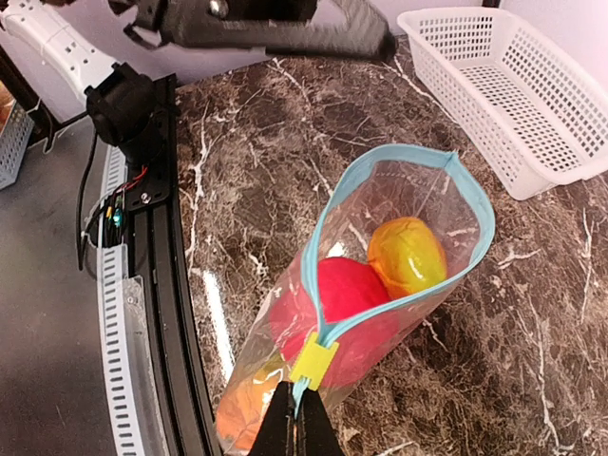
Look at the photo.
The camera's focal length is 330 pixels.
1. Does the surface at <115, 401> lie beyond 0.6 m of the camera? (yes/no)
No.
2. Let me know the depth of the surface at <214, 293>. I need it in m.
0.344
3. Camera-to-surface at <498, 126> range (m)?
0.301
4. Distance from camera: which is greater, the surface at <430, 424> or the surface at <129, 352>?
surface at <129, 352>
